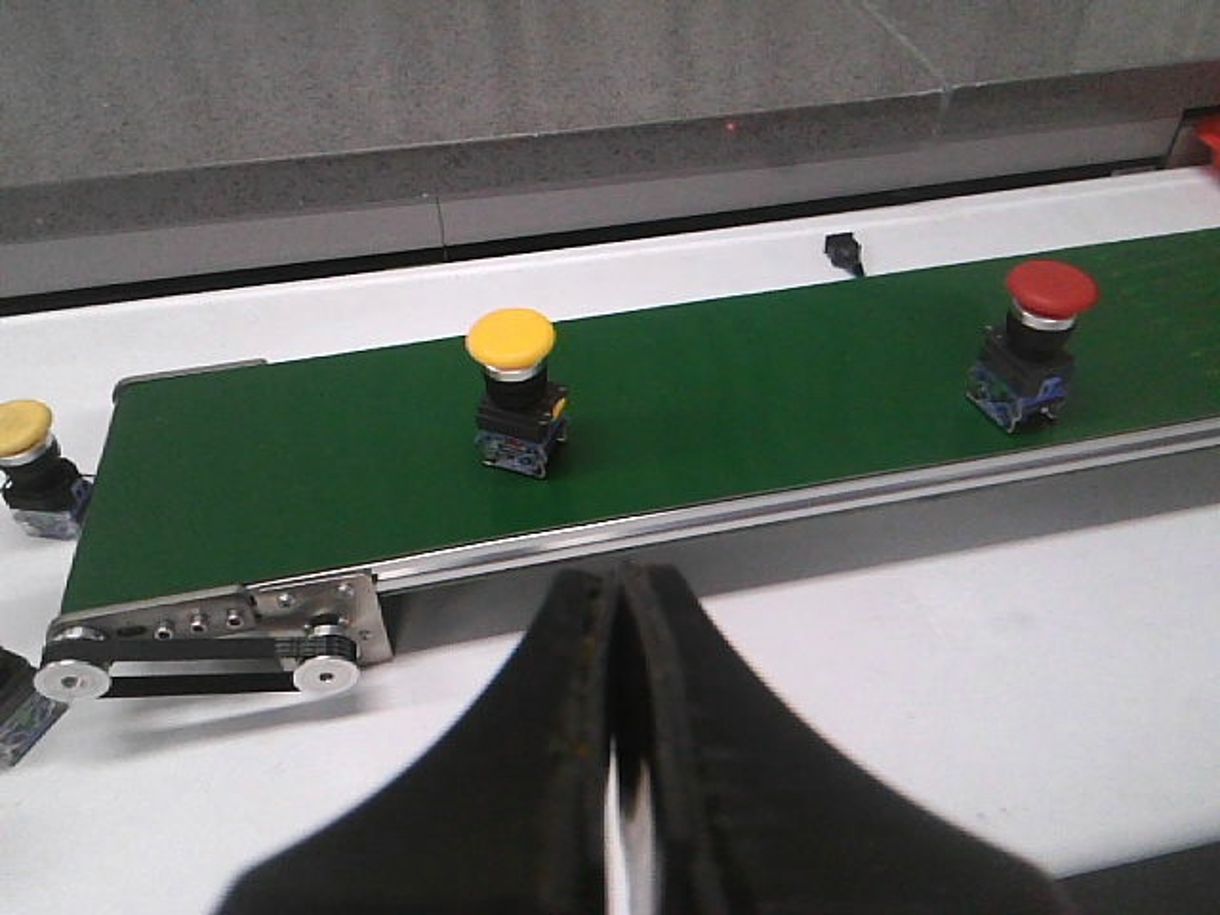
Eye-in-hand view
1. After trading the spots of the red button located at (1057, 290) and the yellow button located at (509, 338), which way would the red button located at (1057, 290) have moved in the picture, left or right? Return JSON.
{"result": "left"}
2. Suppose an object were set at the exact midpoint of the yellow button located at (509, 338) and the red button located at (1057, 290). Would it show up right of the yellow button located at (509, 338) in the image? Return JSON.
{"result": "yes"}
